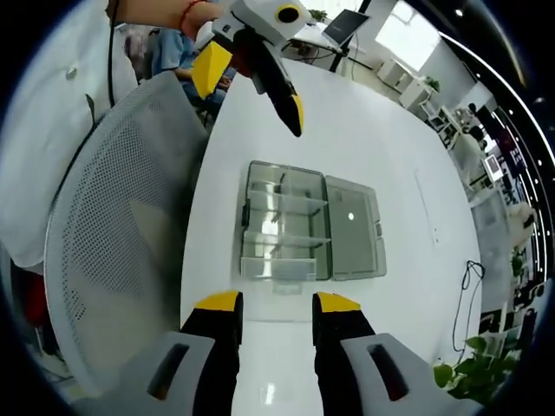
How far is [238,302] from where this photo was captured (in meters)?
0.093

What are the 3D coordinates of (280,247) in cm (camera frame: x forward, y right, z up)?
(26.0, 0.3, -5.1)

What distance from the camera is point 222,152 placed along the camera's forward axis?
30.0cm

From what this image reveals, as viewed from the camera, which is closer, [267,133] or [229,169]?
[229,169]

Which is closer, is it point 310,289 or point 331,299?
point 331,299

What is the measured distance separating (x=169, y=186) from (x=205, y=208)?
66 millimetres

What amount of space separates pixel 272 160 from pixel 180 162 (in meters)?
0.158

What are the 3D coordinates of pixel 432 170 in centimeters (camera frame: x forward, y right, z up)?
(50.7, 59.0, 16.0)

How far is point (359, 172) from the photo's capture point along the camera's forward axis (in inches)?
14.37

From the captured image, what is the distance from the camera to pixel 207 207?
0.256 meters

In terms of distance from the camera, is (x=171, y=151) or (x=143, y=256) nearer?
(x=143, y=256)

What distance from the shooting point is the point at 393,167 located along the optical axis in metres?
0.415

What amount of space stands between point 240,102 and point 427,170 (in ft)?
2.135

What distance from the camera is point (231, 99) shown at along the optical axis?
14.35 inches

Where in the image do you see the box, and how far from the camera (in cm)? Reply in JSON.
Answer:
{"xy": [261, 217], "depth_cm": 27.0}

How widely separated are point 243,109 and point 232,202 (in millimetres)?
230

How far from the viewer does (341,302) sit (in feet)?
0.286

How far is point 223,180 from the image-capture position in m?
0.279
